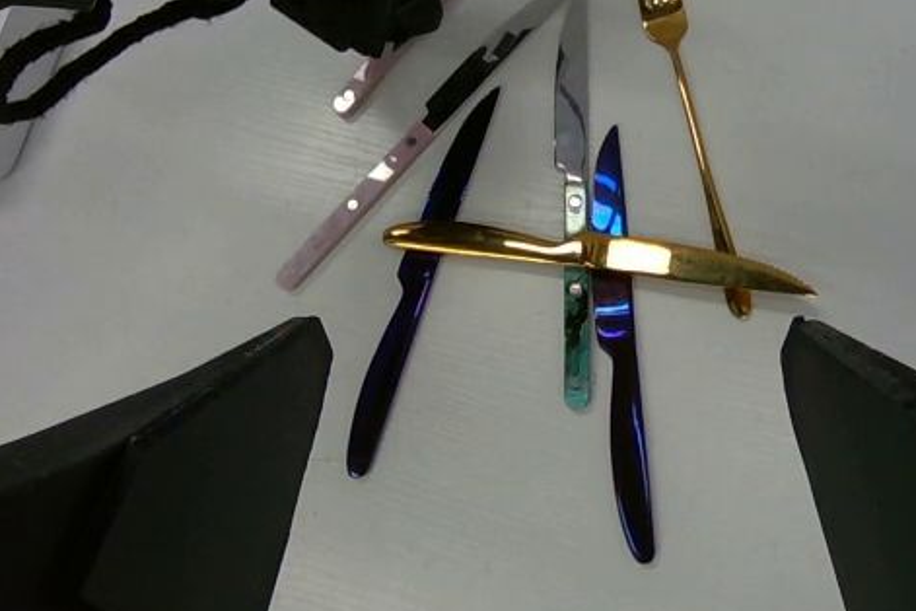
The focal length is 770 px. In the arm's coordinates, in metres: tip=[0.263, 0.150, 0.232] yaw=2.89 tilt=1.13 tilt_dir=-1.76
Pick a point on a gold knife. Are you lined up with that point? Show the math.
Gold knife: at (601, 251)
Spot straight below the gripper: (612, 400)
Error right in the image ~ -0.003 m
Error up in the image ~ 0.072 m
Image right, in the arm's axes = (cos(yaw), sin(yaw)) = (cos(2.89), sin(2.89)) = (-0.969, 0.249)
Image up, in the arm's axes = (-sin(yaw), cos(yaw)) = (-0.249, -0.969)
Move = error right * image right + error up * image up = -0.003 * (-0.969, 0.249) + 0.072 * (-0.249, -0.969) = (-0.015, -0.071) m
New position = tip + move = (0.263, 0.150) + (-0.015, -0.071) = (0.248, 0.079) m
Distance to move = sqrt((-0.015)**2 + (-0.071)**2) = 0.073 m
Lined up (within 0.02 m)? 0.073 >= 0.02, so no
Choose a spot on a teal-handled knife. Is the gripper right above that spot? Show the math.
Teal-handled knife: at (570, 144)
Spot straight below the gripper: (612, 400)
Error right in the image ~ -0.020 m
Error up in the image ~ 0.132 m
Image right, in the arm's axes = (cos(yaw), sin(yaw)) = (cos(2.89), sin(2.89)) = (-0.969, 0.249)
Image up, in the arm's axes = (-sin(yaw), cos(yaw)) = (-0.249, -0.969)
Move = error right * image right + error up * image up = -0.020 * (-0.969, 0.249) + 0.132 * (-0.249, -0.969) = (-0.013, -0.133) m
New position = tip + move = (0.263, 0.150) + (-0.013, -0.133) = (0.250, 0.017) m
Distance to move = sqrt((-0.013)**2 + (-0.133)**2) = 0.134 m
Lined up (within 0.02 m)? 0.134 >= 0.02, so no
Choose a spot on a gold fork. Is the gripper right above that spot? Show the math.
Gold fork: at (662, 6)
Spot straight below the gripper: (612, 400)
Error right in the image ~ 0.032 m
Error up in the image ~ 0.210 m
Image right, in the arm's axes = (cos(yaw), sin(yaw)) = (cos(2.89), sin(2.89)) = (-0.969, 0.249)
Image up, in the arm's axes = (-sin(yaw), cos(yaw)) = (-0.249, -0.969)
Move = error right * image right + error up * image up = 0.032 * (-0.969, 0.249) + 0.210 * (-0.249, -0.969) = (-0.083, -0.196) m
New position = tip + move = (0.263, 0.150) + (-0.083, -0.196) = (0.180, -0.046) m
Distance to move = sqrt((-0.083)**2 + (-0.196)**2) = 0.213 m
Lined up (within 0.02 m)? 0.213 >= 0.02, so no
